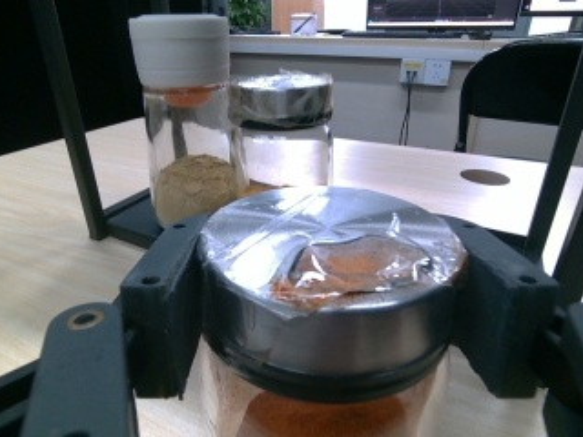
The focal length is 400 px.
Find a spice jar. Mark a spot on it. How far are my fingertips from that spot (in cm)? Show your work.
Where the fingertips would meet: at (316, 242), depth ≈ 11.2 cm
Spice jar: at (336, 264), depth ≈ 7.6 cm
Ahead = object depth - fingertip depth = 7.6 - 11.2 = -3.6 cm
Right of the fingertips ≈ 0.1 cm
Down from the fingertips ≈ 0.2 cm
Distance = √(ahead² + right² + down²) = √((-3.6)² + 0.1² + 0.2²) = 3.6 cm
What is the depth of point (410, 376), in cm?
7.2
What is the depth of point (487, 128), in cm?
143.1
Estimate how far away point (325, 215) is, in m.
0.096
